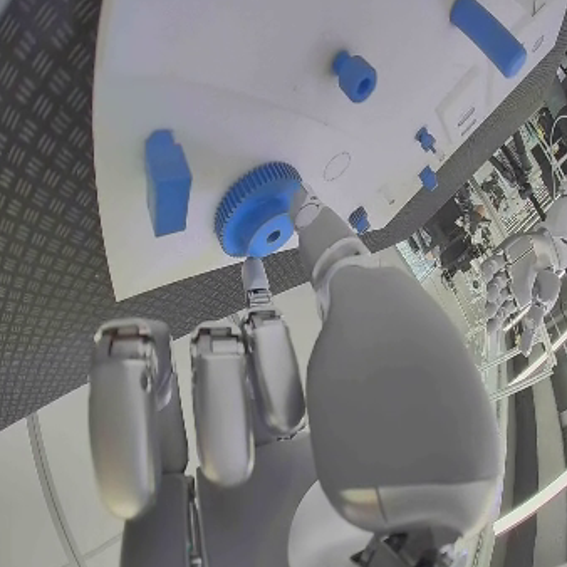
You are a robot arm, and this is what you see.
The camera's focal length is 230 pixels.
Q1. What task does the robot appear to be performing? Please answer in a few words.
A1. Grasping a toothed part

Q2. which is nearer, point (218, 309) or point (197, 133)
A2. Point (197, 133)

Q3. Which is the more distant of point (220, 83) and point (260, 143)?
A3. Point (260, 143)

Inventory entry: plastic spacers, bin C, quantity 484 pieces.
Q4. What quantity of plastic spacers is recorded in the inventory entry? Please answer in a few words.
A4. 484 pieces

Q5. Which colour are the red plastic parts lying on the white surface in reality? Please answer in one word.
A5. Blue

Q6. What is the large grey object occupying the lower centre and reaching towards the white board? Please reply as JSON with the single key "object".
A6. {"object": "robotic hand"}

